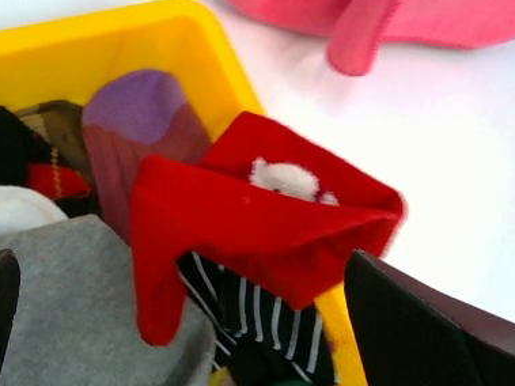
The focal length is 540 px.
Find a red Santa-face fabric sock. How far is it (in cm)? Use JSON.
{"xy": [290, 245], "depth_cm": 17.8}
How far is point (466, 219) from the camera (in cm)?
38.0
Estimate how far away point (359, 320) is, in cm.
14.2
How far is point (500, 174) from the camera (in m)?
0.41
